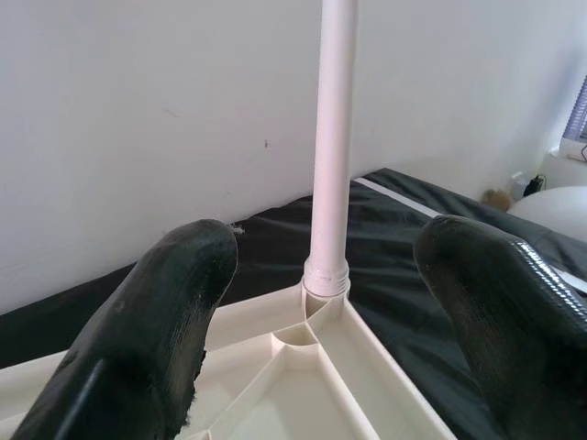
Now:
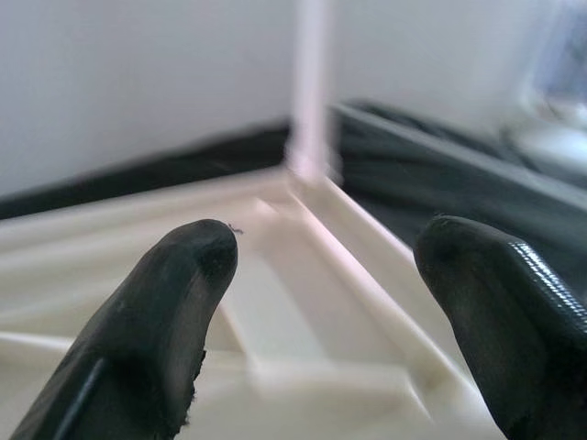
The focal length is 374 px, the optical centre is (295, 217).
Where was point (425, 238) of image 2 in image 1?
on the gripper
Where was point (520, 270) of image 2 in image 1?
on the gripper
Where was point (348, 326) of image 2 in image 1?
out of view
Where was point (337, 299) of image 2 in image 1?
out of view
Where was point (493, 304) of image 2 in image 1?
on the gripper
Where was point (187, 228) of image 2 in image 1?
on the gripper
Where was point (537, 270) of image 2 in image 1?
on the gripper
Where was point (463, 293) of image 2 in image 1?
on the gripper
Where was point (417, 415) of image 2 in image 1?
out of view
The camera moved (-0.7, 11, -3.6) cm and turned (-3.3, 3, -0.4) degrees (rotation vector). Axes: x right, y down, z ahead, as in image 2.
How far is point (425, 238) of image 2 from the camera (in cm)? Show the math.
Match in image 1: it moves with the camera, so can't triangulate
Depth by eye ≈ 9.3 cm
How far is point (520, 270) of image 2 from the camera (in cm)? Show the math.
Match in image 1: it moves with the camera, so can't triangulate
Depth by eye ≈ 6.6 cm
